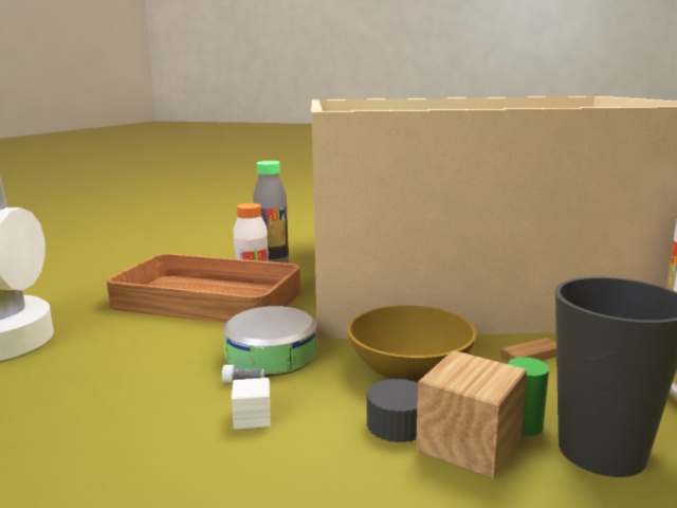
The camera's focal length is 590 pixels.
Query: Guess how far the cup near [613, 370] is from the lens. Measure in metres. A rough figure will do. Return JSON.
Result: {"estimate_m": 0.36}
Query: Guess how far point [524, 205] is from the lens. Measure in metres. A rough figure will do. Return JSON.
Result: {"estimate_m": 0.56}
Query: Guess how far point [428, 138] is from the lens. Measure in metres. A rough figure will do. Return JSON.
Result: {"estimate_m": 0.54}
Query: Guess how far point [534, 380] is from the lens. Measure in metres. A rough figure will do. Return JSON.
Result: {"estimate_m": 0.41}
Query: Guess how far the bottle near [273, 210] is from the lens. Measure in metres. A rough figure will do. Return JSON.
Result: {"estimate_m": 0.78}
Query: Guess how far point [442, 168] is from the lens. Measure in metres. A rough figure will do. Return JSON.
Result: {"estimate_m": 0.55}
